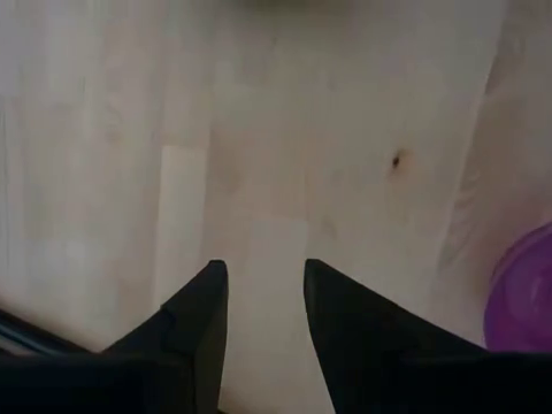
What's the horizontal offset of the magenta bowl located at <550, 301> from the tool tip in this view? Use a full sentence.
Lining my fingers up with the magenta bowl located at <550, 301> takes a sideways move of 0.172 meters right.
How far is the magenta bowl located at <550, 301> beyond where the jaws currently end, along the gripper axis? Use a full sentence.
The remaining forward travel before the fingers are even with the magenta bowl located at <550, 301> is 0.088 meters.
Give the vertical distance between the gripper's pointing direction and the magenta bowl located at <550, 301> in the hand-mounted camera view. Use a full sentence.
In the tool frame, the up-or-down offset from the tool line to the magenta bowl located at <550, 301> is 0.068 meters down.
